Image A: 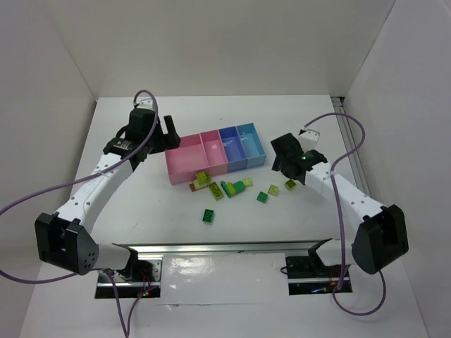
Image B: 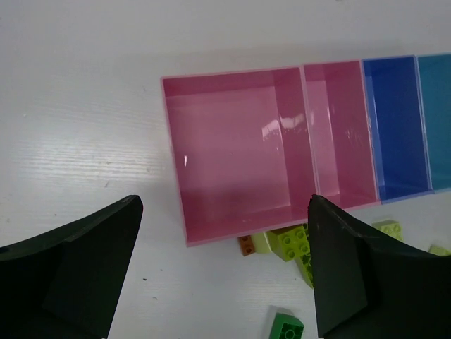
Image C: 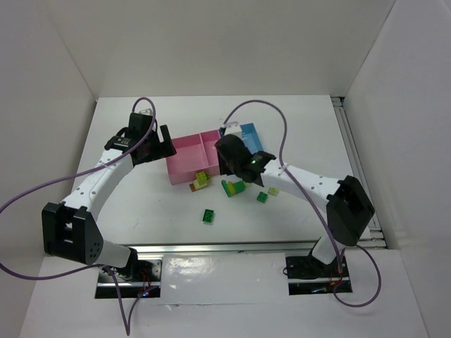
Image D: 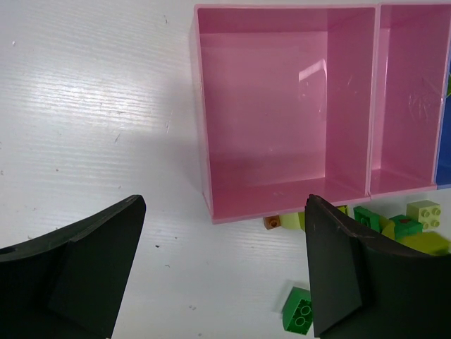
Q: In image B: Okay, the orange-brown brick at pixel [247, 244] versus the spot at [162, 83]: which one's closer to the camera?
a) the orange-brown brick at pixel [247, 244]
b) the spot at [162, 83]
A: b
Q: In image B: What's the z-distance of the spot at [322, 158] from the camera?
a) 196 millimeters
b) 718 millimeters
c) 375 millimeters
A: c
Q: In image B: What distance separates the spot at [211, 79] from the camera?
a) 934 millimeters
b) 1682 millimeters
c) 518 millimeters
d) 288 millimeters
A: d
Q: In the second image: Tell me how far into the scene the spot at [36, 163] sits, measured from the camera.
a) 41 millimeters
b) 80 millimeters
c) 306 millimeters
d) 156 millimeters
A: c
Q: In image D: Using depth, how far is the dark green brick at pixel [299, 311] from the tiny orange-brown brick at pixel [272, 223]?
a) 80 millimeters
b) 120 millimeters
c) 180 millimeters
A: b
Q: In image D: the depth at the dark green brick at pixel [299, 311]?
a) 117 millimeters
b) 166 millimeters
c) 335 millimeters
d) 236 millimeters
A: c
